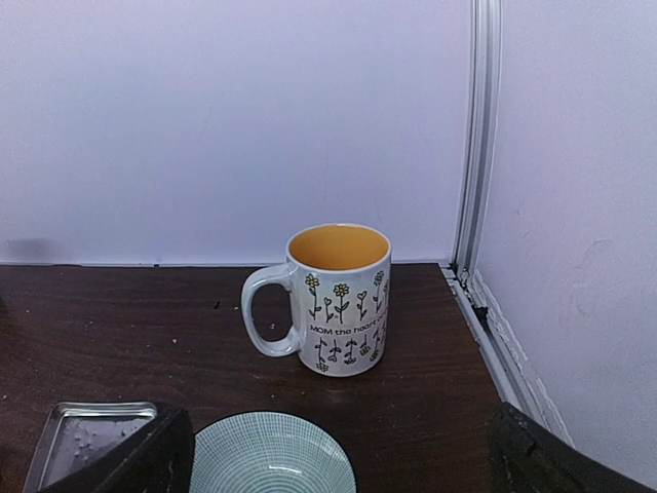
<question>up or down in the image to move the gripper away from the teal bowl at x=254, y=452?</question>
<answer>up</answer>
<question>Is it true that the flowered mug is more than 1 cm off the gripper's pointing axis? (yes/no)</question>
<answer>yes</answer>
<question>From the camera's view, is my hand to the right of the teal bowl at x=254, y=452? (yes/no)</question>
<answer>yes</answer>
